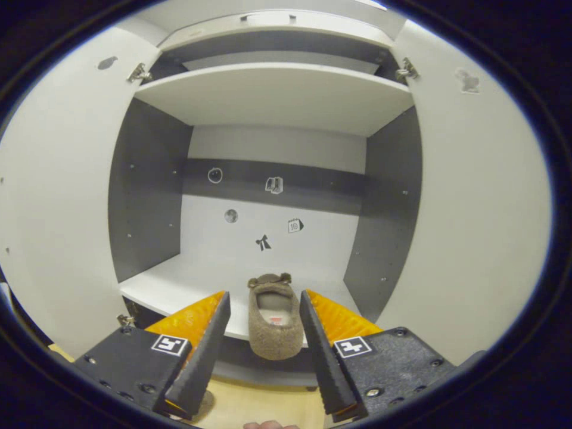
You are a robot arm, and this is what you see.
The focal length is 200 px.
Q1. Given the spot at column 203, row 354 and the spot at column 212, row 311, return the one farther from the camera.
A1. As for the spot at column 203, row 354 and the spot at column 212, row 311, the farther away is the spot at column 212, row 311.

Q2. Please determine how far apart the spot at column 212, row 311 and the spot at column 258, row 208 are.
A2. The 3D distance between the spot at column 212, row 311 and the spot at column 258, row 208 comes to 13.7 inches.

Q3. Estimate the camera's range to the spot at column 381, row 289.
A3. Measured from the camera, the spot at column 381, row 289 is 9.8 inches away.

Q4. Is the spot at column 294, row 333 more distant from the camera than 10 inches?
A4. no

Q5. Determine whether the spot at column 423, row 243 is located at a distance greater than 3 inches from the camera.
A5. yes

Q6. In this picture, how far from the camera is the spot at column 335, row 294?
A6. The camera is separated from the spot at column 335, row 294 by 15.5 inches.

